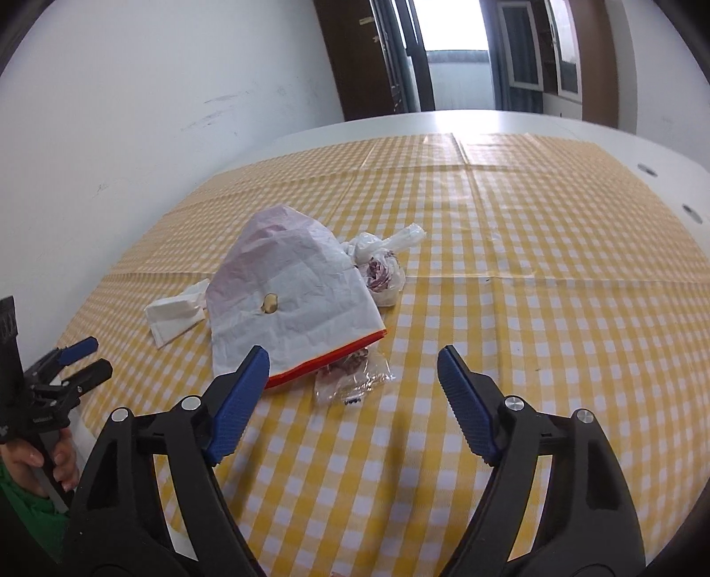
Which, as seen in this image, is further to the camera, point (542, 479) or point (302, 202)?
point (302, 202)

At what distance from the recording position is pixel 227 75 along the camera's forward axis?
0.834 m

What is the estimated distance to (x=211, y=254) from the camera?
0.367m

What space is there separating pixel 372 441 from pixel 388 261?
0.121m

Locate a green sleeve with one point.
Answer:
[35, 515]

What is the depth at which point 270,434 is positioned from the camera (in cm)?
15.7

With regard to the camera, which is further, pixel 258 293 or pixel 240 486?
pixel 258 293

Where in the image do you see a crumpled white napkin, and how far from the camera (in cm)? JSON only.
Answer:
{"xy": [177, 313], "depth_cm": 25.0}

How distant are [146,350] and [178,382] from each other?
8.9cm

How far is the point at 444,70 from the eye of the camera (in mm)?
2416

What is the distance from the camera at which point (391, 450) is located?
13.5 cm

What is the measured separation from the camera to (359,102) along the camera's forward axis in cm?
194.3

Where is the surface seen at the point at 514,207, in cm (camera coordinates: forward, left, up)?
(28.6, -20.0, 9.1)

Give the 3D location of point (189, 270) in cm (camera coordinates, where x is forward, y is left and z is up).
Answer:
(34.1, 23.3, 1.6)

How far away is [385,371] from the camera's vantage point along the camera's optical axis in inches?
6.96

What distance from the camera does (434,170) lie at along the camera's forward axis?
0.407 metres

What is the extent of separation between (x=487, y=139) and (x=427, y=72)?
112.27 inches

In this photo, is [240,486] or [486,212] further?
[486,212]

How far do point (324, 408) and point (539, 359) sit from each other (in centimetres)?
15.1
